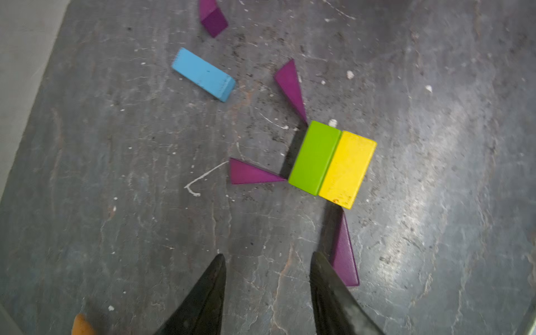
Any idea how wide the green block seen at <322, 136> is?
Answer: 2.8 centimetres.
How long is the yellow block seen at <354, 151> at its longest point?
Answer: 5.8 centimetres.
